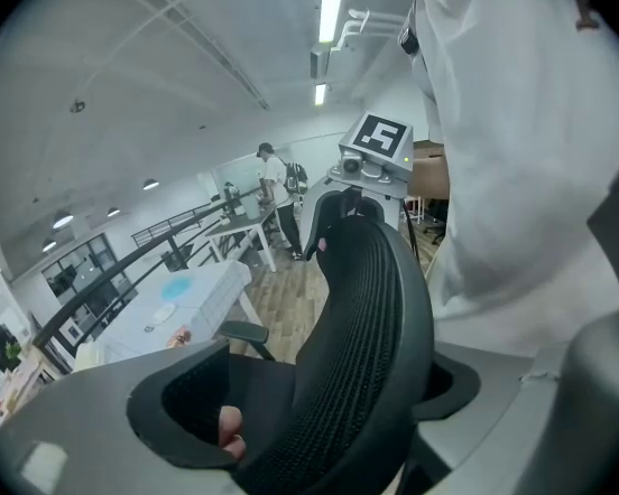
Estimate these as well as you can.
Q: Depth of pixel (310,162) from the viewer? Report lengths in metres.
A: 5.32 metres
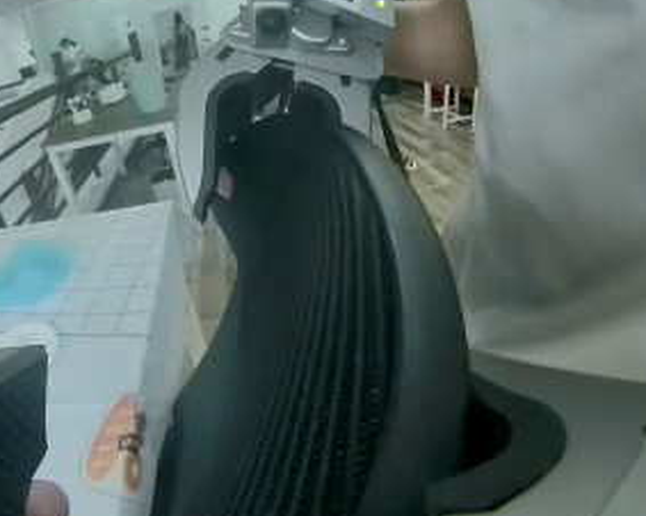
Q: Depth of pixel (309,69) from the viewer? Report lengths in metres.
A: 0.18 metres
